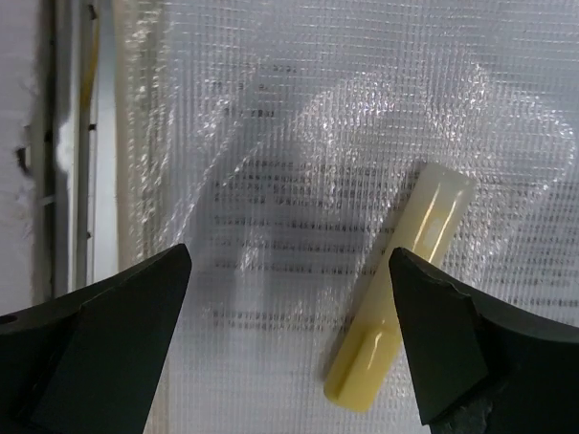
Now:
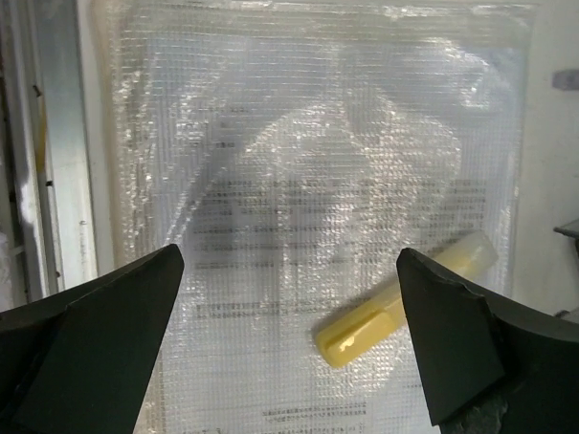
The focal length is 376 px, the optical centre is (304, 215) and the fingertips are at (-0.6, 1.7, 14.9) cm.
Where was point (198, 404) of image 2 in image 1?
[205, 426]
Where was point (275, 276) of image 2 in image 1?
[312, 284]
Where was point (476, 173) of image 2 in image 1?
out of view
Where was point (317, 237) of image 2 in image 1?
[370, 240]
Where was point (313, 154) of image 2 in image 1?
[376, 133]
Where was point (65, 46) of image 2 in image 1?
out of view
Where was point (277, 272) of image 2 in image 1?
[315, 280]
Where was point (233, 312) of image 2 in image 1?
[257, 322]
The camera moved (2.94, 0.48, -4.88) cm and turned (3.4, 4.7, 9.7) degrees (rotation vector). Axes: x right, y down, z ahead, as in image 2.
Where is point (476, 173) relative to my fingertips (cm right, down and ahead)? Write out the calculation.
Match in image 1: out of view, so can't triangulate
Estimated depth ~ 22.5 cm
Right of the camera = (x - centre x) * depth / focal length = (476 - 304) * 22.5 / 376 = 10.3 cm
Down from the camera = (y - centre y) * depth / focal length = (173 - 215) * 22.5 / 376 = -2.5 cm
From the fingertips = (right, down, depth) - fingertips = (10.3, -2.5, 22.5) - (-0.6, 1.7, 14.9) = (10.9, -4.2, 7.6) cm
Between the fingers? no
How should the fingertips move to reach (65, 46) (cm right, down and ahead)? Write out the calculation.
Match in image 1: out of view, so can't triangulate
Estimated depth ~ 19.5 cm
Right of the camera ~ -12.6 cm
Down from the camera ~ -8.9 cm
From the fingertips = (right, down, depth) - fingertips = (-12.6, -8.9, 19.5) - (-0.6, 1.7, 14.9) = (-12.0, -10.6, 4.6) cm
Between the fingers? no
